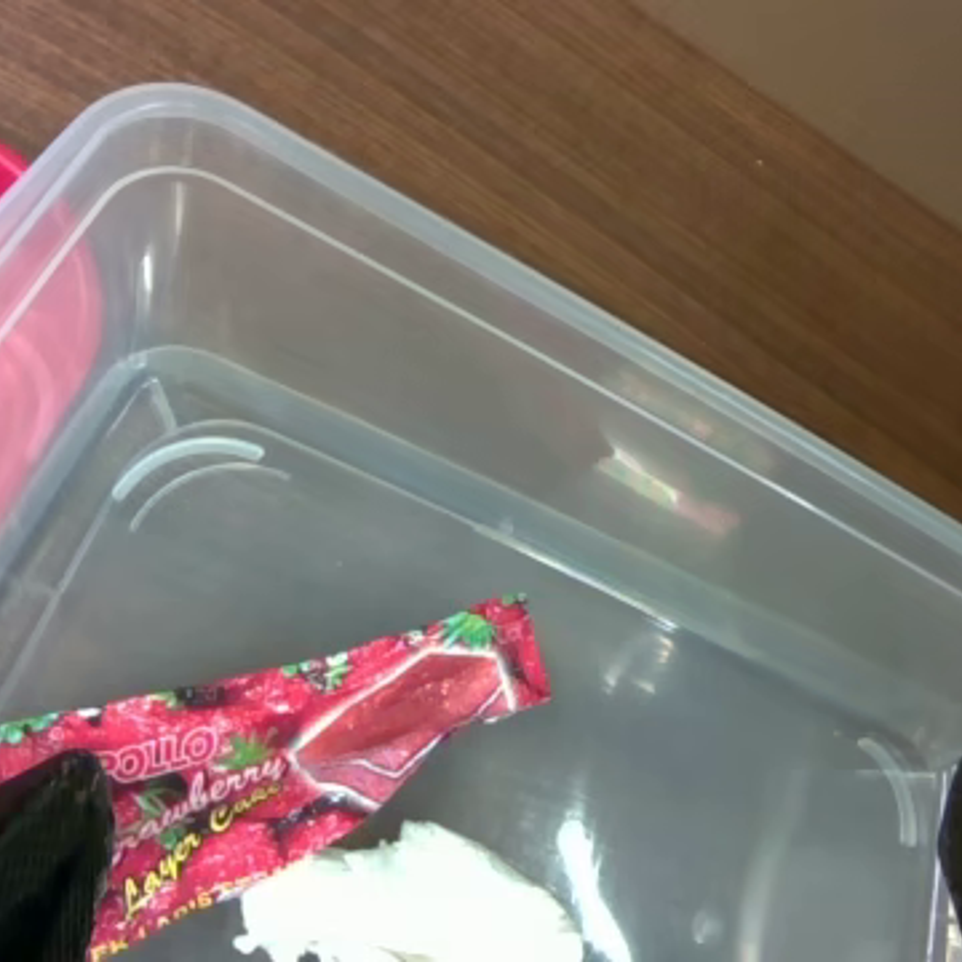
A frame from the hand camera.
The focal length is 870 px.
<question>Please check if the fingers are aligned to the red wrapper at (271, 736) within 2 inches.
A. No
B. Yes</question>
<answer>A. No</answer>
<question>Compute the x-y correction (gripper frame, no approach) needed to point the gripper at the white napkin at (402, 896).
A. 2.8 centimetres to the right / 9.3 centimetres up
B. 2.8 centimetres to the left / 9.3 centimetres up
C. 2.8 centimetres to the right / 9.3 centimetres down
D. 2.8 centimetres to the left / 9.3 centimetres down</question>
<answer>D. 2.8 centimetres to the left / 9.3 centimetres down</answer>
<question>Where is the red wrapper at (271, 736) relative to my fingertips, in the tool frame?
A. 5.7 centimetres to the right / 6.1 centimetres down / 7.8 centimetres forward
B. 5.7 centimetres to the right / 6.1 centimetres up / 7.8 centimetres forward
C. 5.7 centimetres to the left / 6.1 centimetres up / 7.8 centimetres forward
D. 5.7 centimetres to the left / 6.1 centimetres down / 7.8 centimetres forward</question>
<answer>D. 5.7 centimetres to the left / 6.1 centimetres down / 7.8 centimetres forward</answer>
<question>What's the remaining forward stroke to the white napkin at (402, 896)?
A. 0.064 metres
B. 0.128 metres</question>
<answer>A. 0.064 metres</answer>
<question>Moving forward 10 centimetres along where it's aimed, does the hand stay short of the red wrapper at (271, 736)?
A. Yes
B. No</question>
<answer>B. No</answer>
